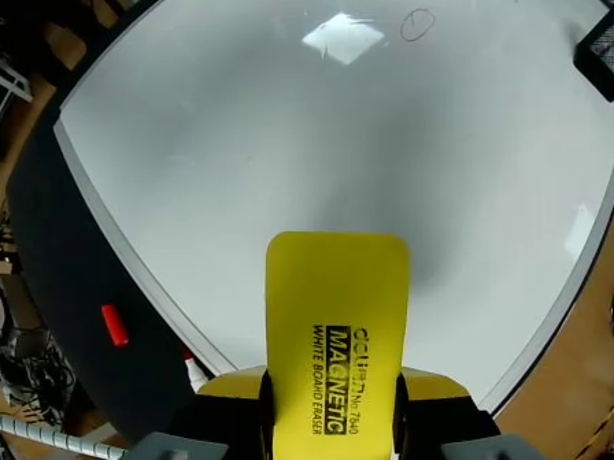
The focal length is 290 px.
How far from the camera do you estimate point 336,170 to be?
0.659 ft

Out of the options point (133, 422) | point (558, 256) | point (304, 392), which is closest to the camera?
point (304, 392)

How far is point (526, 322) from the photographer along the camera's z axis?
16.5cm

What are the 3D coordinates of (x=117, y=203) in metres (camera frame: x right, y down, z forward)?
(-0.177, -0.027, 0.226)

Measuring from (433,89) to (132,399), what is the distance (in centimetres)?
38.9

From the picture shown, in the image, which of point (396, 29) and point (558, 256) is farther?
point (396, 29)

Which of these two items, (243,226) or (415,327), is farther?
(243,226)

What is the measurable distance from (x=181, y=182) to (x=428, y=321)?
0.701 ft

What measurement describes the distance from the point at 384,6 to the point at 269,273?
288 millimetres

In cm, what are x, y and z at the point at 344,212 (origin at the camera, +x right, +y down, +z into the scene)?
(2.6, -1.2, 19.6)

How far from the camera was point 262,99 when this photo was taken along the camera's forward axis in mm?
218

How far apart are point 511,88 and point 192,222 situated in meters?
0.30

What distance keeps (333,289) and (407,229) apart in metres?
0.12

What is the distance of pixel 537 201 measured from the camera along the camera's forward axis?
6.95 inches

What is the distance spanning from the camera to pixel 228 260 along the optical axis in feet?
0.66

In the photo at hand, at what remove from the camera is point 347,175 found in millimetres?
199

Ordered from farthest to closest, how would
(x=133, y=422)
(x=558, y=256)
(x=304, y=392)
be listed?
(x=133, y=422) > (x=558, y=256) > (x=304, y=392)

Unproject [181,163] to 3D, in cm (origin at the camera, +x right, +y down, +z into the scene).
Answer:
(-10.5, -5.6, 22.0)

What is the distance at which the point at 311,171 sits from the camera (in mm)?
203

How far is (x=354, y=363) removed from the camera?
8.5 cm

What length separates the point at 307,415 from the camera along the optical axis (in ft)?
0.27

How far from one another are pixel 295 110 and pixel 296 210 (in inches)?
3.18
